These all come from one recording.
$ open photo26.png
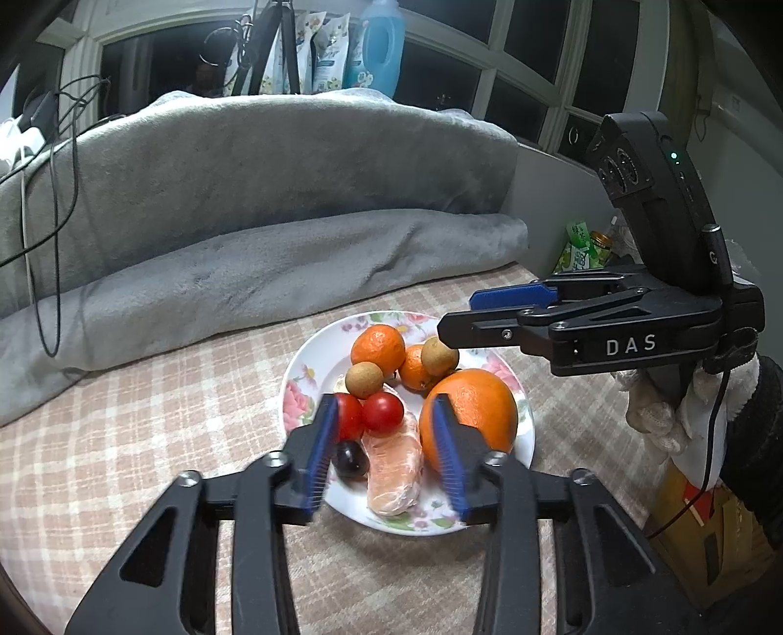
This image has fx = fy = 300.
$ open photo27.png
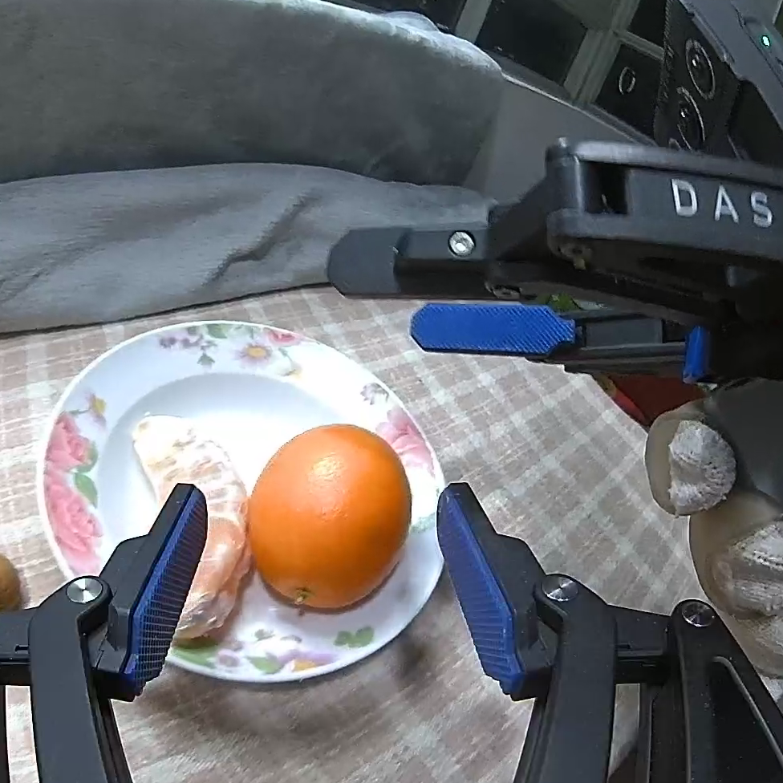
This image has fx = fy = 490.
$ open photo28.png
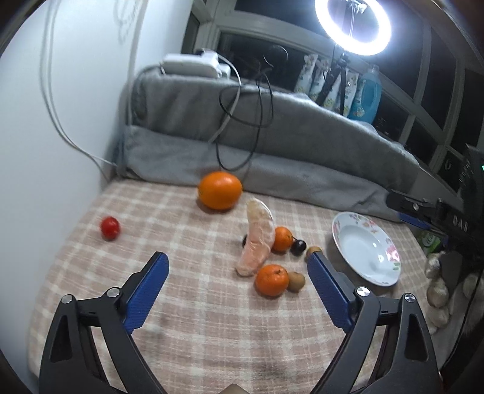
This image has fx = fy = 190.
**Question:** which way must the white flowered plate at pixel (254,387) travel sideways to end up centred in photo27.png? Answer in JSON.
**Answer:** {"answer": "right"}

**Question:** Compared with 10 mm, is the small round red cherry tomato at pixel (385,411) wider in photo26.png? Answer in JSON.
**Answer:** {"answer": true}

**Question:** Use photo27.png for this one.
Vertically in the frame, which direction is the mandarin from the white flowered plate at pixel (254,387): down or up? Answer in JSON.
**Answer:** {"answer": "down"}

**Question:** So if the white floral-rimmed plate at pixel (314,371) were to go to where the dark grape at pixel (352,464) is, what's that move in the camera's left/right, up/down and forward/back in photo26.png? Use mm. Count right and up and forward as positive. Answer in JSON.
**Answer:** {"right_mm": 33, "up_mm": -44, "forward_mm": -58}

